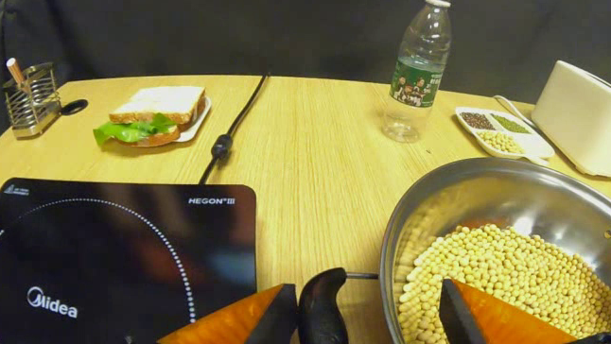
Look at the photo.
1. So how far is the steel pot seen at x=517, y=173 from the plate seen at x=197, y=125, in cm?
Around 37.8 centimeters
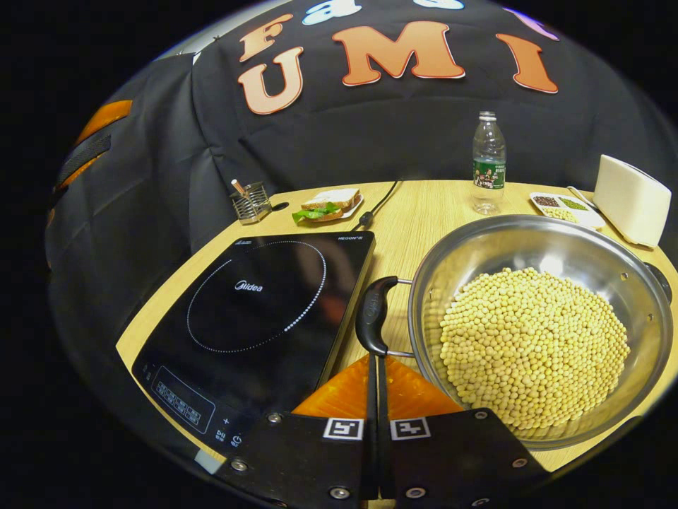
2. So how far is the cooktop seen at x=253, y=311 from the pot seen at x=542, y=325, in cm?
Around 28.7 centimeters
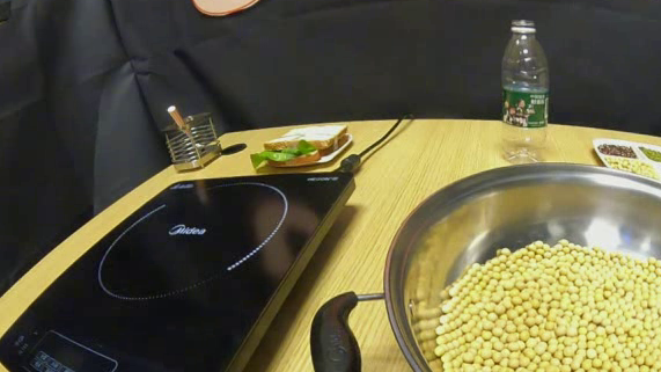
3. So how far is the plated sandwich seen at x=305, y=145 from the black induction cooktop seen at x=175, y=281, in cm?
Around 29.6 centimeters
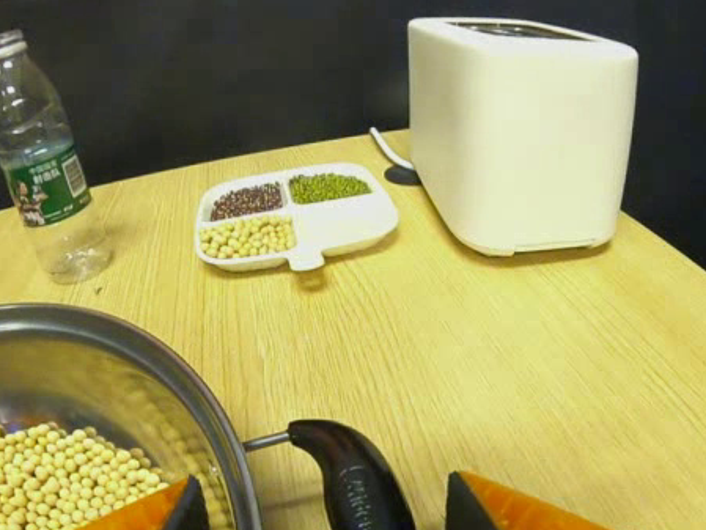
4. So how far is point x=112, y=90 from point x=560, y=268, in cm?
Around 53.2 centimeters
